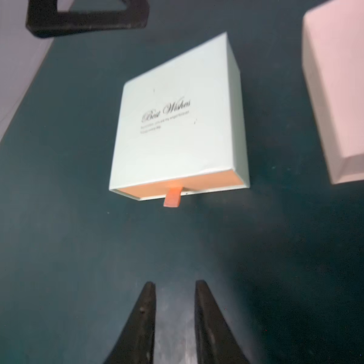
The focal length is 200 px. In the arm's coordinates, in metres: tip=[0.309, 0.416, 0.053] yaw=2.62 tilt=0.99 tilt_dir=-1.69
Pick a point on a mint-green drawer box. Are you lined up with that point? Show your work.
Mint-green drawer box: at (179, 116)
Going straight down, the gripper lands at: (208, 293)
Gap right in the picture ≈ 0.003 m
Gap up in the picture ≈ 0.100 m
Picture right, in the arm's axes = (cos(yaw), sin(yaw)) = (cos(2.62), sin(2.62)) = (-0.867, 0.498)
Picture up, in the arm's axes = (-sin(yaw), cos(yaw)) = (-0.498, -0.867)
Move = gap right · picture right + gap up · picture up = 0.003 · (-0.867, 0.498) + 0.100 · (-0.498, -0.867) = (-0.052, -0.085) m
Target = tip + move = (0.309, 0.416) + (-0.052, -0.085) = (0.257, 0.331) m
Distance to move = √((-0.052)² + (-0.085)²) = 0.100 m
Lined up (within 0.02 m)? 0.100 ≥ 0.02, so no
